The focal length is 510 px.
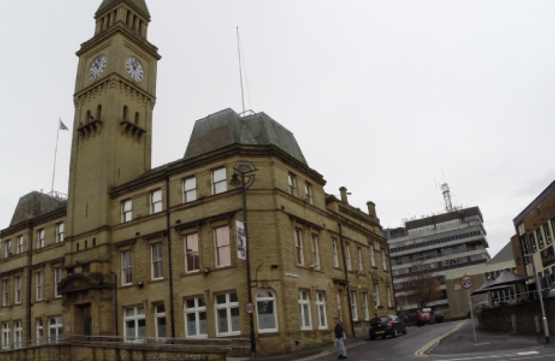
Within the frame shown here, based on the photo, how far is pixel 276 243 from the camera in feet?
97.5

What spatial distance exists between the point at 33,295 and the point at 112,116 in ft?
55.0

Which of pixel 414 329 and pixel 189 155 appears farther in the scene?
pixel 414 329

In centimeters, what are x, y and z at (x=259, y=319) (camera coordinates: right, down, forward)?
(-103, 785, 2853)

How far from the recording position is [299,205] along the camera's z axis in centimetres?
3347

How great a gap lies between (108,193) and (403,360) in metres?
26.0

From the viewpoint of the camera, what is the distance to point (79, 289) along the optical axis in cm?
3456

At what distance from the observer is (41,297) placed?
137 feet

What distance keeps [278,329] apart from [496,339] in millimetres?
11347

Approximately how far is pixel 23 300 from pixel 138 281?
1585 cm

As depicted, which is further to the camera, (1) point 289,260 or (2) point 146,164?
(2) point 146,164

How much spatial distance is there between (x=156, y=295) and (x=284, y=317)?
9.04 metres

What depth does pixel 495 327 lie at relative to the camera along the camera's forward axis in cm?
3503

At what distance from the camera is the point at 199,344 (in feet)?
96.6

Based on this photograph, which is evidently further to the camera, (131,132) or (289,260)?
(131,132)

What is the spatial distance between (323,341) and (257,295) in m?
6.15

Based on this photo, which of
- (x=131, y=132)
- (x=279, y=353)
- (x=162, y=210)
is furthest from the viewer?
(x=131, y=132)

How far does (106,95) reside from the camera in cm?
3956

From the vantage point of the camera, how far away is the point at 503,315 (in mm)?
32594

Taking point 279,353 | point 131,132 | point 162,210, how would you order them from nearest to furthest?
point 279,353
point 162,210
point 131,132

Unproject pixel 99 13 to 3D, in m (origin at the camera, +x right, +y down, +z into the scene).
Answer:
(-15.42, -14.49, 44.03)

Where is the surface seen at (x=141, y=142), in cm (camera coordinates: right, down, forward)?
(-1105, -307, 4116)

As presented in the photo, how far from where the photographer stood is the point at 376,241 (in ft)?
159
